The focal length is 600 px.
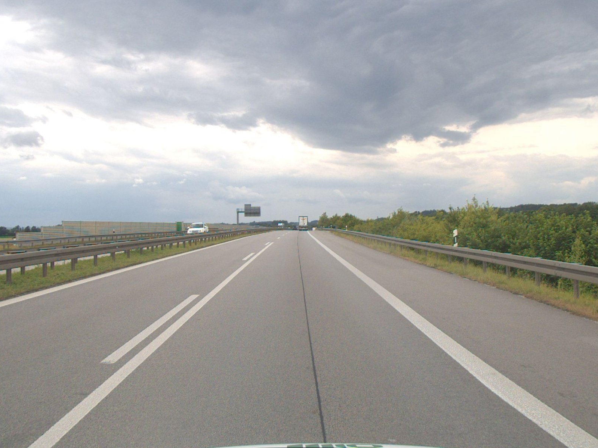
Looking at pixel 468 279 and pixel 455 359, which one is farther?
pixel 468 279

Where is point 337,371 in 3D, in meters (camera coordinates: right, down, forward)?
(0.40, 1.46, 6.28)

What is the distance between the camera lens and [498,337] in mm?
8198

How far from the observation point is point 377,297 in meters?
12.5

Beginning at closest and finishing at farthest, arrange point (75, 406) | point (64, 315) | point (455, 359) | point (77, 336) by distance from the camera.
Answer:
point (75, 406)
point (455, 359)
point (77, 336)
point (64, 315)

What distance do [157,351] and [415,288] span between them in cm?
840

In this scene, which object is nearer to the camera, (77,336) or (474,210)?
(77,336)

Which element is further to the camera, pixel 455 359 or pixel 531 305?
pixel 531 305

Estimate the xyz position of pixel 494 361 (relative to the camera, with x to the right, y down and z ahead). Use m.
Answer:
(2.20, 1.47, 6.78)

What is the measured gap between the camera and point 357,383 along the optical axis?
19.1ft

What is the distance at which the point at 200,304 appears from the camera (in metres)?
11.2

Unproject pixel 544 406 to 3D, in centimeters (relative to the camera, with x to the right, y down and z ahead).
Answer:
(209, 148, 512)

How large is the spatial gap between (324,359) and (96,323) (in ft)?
13.2

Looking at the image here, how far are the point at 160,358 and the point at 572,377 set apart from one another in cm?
436

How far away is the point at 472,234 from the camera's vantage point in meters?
27.7

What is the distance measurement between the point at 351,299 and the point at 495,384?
6306mm

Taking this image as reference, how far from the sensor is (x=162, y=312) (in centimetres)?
1031

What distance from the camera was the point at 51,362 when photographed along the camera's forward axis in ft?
21.5

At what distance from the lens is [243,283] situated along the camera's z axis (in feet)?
49.5

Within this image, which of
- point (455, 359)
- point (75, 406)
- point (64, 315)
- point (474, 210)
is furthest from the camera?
point (474, 210)

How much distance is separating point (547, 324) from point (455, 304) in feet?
8.11

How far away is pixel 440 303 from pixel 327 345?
4.77 meters

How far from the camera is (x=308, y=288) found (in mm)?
14154
